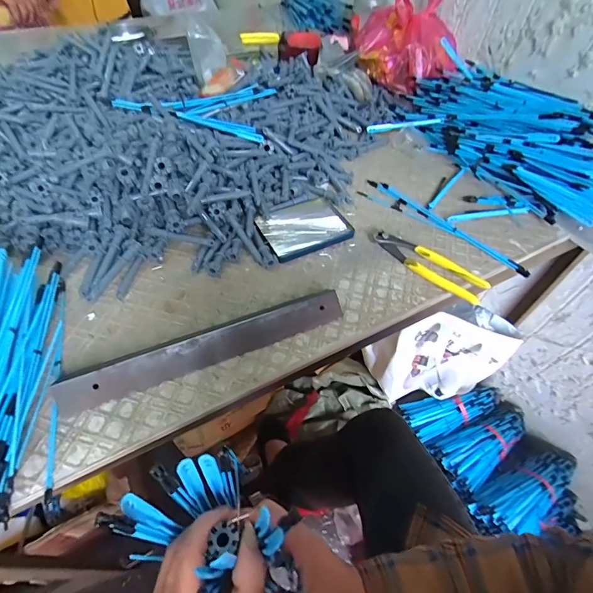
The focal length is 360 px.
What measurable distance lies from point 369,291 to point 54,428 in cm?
37.9

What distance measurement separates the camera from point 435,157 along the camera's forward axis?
2.158 ft

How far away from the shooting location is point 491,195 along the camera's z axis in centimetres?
59.9

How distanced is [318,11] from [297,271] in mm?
986

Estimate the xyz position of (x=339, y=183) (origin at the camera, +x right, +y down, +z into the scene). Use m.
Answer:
(0.072, -0.189, 0.596)

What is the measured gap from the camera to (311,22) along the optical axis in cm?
106.4

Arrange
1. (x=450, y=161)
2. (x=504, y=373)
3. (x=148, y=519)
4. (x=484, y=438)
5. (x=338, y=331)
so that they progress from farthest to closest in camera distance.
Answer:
(x=504, y=373) > (x=484, y=438) > (x=450, y=161) > (x=338, y=331) > (x=148, y=519)

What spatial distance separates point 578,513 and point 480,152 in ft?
3.125

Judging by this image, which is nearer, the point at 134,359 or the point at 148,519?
the point at 148,519

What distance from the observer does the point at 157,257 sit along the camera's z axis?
0.483 meters

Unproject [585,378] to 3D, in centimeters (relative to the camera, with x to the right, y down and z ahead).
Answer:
(63.8, 18.1, 78.4)

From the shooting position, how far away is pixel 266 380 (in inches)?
15.32

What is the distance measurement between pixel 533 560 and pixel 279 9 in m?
1.371

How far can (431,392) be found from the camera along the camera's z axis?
0.950m

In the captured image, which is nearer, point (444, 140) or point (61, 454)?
point (61, 454)

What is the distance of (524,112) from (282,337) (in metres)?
0.577

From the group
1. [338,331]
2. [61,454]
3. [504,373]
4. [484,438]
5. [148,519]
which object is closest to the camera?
[148,519]

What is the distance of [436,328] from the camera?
0.798m

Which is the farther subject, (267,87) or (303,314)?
(267,87)

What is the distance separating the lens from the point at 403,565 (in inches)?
12.16

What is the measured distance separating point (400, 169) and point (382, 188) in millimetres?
71

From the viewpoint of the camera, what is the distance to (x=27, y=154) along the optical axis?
1.838ft

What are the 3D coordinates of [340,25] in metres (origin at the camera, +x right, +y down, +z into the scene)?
(0.129, -0.803, 1.052)
